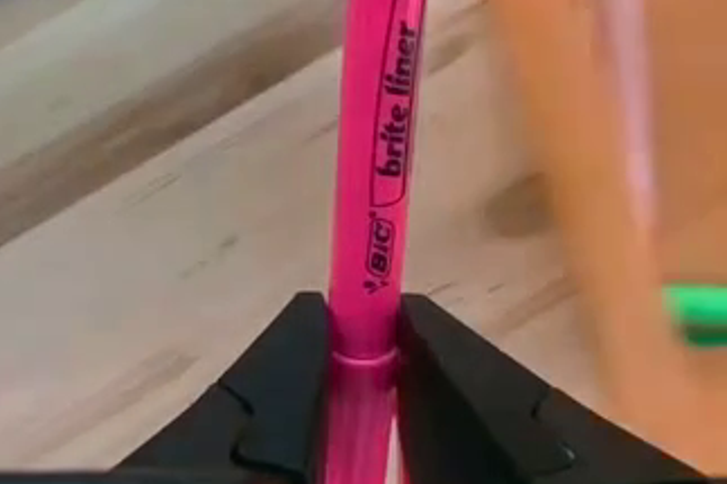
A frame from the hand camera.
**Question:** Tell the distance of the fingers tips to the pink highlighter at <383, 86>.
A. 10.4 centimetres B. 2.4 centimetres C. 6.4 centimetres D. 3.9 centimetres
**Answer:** D.

